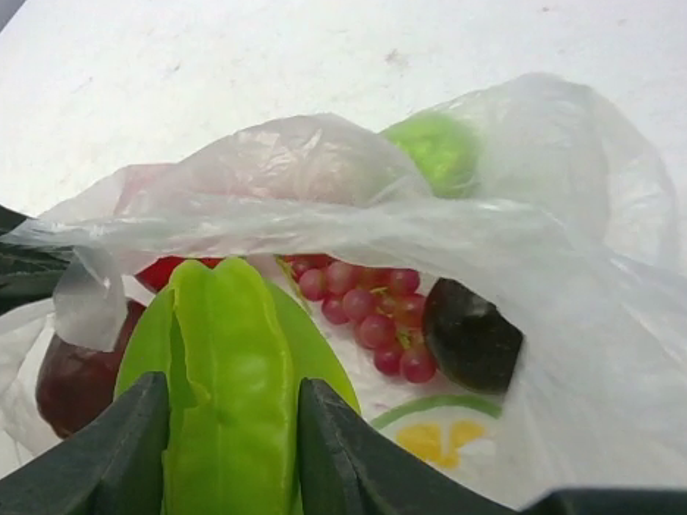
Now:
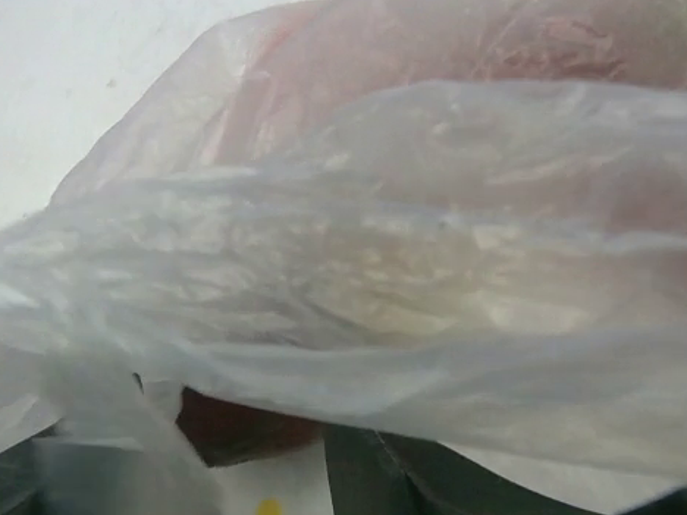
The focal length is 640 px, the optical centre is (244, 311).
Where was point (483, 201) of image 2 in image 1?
hidden
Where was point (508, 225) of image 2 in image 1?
hidden
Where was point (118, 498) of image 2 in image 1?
on the gripper
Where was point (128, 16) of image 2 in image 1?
[41, 167]
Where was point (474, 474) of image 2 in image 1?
on the gripper
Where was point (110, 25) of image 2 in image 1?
[26, 171]
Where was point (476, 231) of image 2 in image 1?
hidden
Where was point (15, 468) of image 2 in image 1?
on the gripper
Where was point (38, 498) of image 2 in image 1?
on the gripper
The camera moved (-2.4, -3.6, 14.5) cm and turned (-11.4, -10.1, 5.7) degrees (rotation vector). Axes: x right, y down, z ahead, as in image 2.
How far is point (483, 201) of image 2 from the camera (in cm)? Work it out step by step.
In image 1: hidden, so can't triangulate
Depth by eye: about 18.8 cm
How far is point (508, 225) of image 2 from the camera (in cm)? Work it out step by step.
In image 1: hidden, so can't triangulate
Depth by eye: about 17.8 cm
